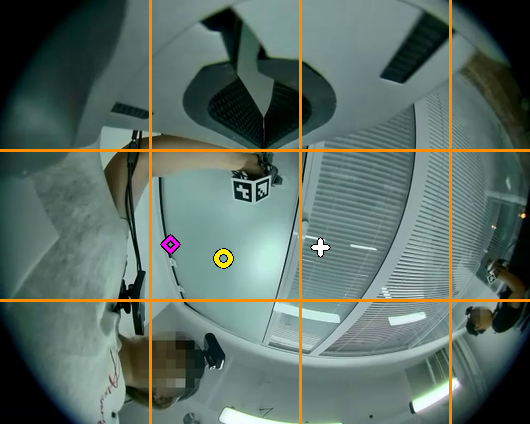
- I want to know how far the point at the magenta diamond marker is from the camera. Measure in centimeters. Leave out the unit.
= 77.4
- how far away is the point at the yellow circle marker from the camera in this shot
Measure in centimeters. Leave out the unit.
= 64.5
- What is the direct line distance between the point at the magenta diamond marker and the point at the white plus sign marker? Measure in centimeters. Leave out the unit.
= 97.6
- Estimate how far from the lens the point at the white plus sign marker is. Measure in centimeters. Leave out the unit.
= 49.0
